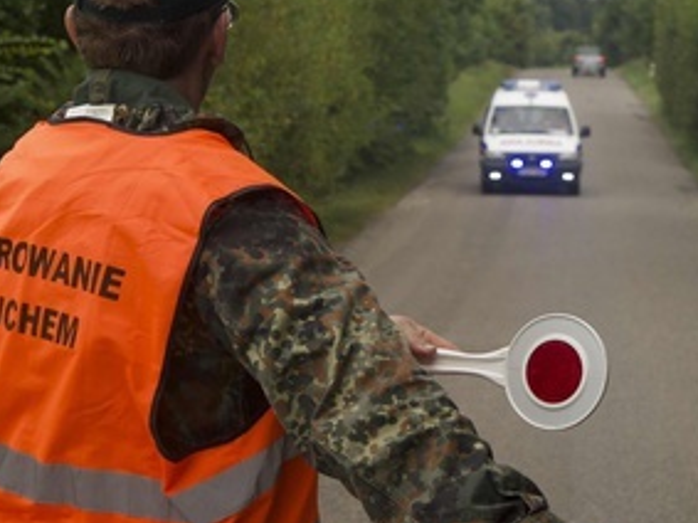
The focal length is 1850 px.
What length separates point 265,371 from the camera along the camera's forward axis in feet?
7.74

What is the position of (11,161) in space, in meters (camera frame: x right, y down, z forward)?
(-0.50, -0.15, 2.75)

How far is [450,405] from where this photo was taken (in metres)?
2.35

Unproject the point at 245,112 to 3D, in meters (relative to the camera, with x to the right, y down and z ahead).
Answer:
(-1.09, -1.58, 19.56)

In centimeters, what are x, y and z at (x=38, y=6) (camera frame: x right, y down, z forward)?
(-274, -226, 1640)

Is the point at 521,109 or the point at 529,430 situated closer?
the point at 529,430

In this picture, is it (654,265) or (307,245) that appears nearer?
(307,245)

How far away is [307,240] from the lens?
246cm

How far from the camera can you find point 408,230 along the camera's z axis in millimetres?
25954

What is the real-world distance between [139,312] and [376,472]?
0.39 meters

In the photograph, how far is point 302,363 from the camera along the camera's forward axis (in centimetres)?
235

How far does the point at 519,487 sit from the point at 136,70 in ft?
2.71

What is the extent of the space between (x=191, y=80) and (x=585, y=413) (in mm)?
756

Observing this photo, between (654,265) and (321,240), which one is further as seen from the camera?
(654,265)

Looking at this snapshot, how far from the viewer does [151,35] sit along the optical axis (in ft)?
8.68

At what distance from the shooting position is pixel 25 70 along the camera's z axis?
14838mm

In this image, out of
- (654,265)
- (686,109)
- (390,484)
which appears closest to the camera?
(390,484)

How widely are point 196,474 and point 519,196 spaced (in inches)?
1223

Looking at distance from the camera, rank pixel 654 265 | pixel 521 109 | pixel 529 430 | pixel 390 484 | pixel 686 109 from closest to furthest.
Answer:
pixel 390 484 → pixel 529 430 → pixel 654 265 → pixel 521 109 → pixel 686 109

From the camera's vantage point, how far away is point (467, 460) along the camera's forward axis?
92.2 inches

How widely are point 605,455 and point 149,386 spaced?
8029 millimetres

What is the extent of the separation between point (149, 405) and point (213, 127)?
0.42m

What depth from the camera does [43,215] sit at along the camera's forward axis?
2609 millimetres
